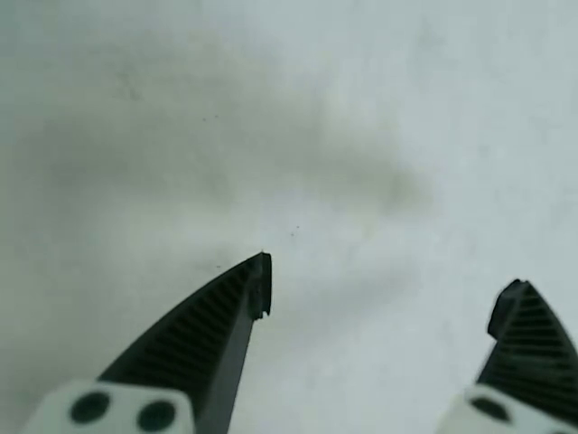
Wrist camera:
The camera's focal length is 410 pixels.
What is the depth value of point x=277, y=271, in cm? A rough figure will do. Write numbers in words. sixteen centimetres
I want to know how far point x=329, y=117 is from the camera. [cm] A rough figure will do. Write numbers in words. thirteen centimetres
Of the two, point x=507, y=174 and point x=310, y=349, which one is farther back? point x=310, y=349
